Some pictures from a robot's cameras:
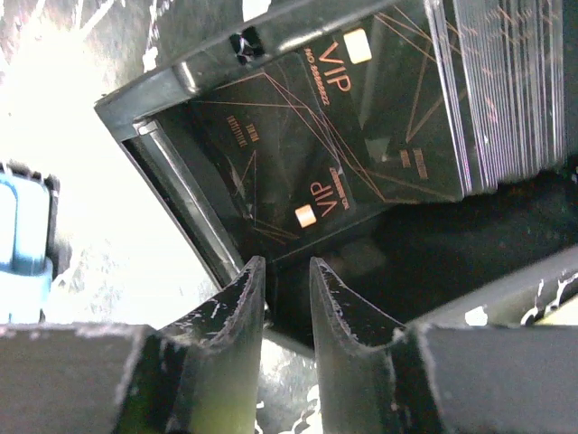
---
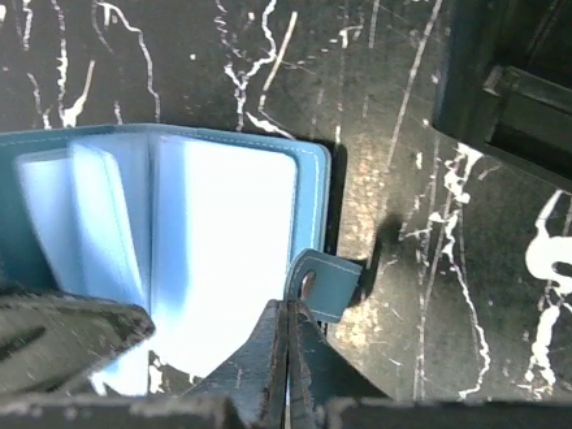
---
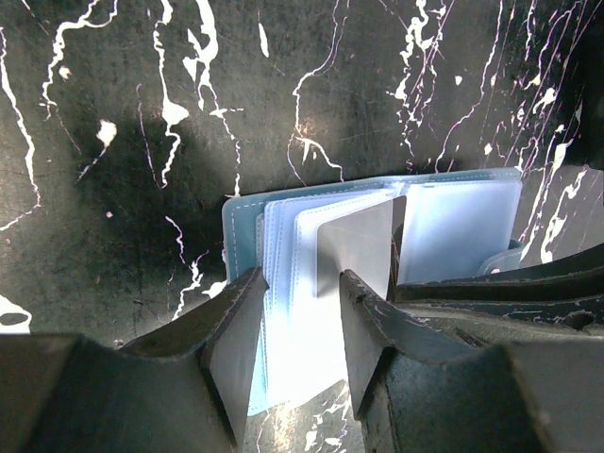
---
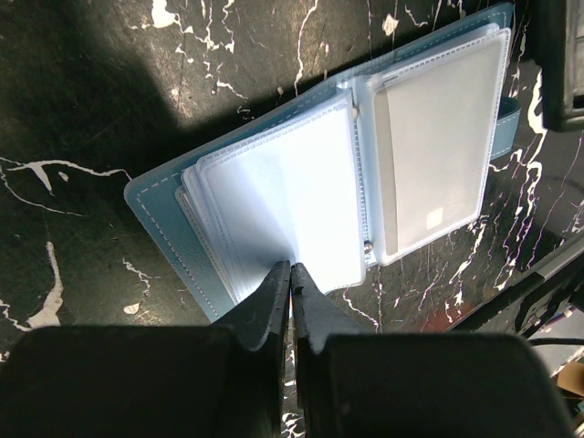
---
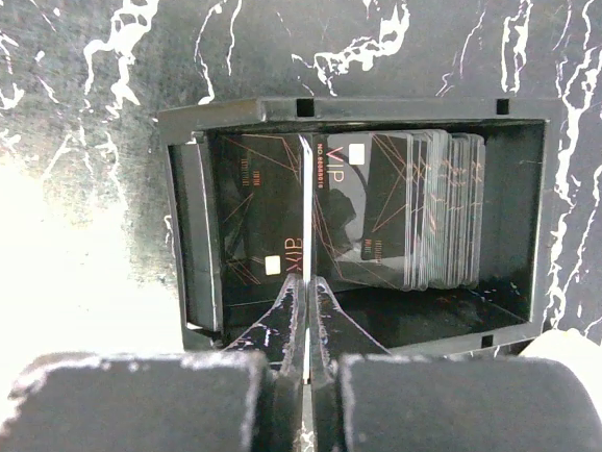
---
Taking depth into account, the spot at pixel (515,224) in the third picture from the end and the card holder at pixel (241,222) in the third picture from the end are 0.199 m apart.
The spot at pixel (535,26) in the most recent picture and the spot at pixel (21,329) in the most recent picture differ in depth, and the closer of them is the spot at pixel (21,329) in the most recent picture.
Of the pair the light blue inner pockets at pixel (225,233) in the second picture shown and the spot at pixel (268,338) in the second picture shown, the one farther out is the light blue inner pockets at pixel (225,233) in the second picture shown.
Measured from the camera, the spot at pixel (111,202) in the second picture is 0.173 m away.
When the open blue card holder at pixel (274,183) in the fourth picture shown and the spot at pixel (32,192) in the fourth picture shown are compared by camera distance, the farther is the open blue card holder at pixel (274,183) in the fourth picture shown.
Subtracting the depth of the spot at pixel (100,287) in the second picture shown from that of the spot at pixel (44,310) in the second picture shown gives -0.035 m.
